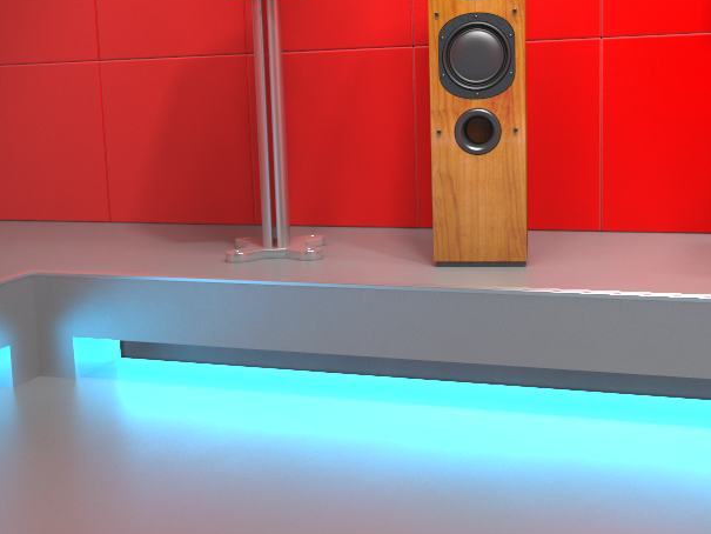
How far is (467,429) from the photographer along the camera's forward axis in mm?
2002

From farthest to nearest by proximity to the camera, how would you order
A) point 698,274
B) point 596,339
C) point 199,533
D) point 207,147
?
point 207,147 → point 698,274 → point 596,339 → point 199,533

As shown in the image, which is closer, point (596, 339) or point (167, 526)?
point (167, 526)

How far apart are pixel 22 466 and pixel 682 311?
1234 millimetres

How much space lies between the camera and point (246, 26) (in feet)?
9.77

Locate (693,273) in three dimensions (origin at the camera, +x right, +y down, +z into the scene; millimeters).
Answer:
(694, 13, 2153)

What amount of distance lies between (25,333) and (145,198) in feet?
2.88

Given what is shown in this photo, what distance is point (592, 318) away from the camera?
1992mm

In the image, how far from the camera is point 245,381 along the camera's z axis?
237 cm

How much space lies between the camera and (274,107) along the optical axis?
2.45 metres

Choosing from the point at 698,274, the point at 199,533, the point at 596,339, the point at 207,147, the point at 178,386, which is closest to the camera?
the point at 199,533

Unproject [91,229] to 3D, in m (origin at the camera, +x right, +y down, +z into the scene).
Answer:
(-0.79, -0.11, 3.10)

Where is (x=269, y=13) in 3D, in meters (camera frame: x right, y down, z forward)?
(-0.20, -0.59, 2.41)

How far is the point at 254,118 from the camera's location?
3019 millimetres

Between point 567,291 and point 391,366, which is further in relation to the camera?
point 391,366

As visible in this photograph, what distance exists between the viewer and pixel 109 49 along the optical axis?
314 cm

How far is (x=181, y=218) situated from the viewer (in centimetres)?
316

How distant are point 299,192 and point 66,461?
4.28 feet

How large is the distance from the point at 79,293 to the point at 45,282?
95 millimetres

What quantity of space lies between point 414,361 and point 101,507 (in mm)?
872

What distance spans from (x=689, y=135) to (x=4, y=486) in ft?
5.93

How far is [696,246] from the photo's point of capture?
2474 millimetres

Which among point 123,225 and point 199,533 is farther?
point 123,225
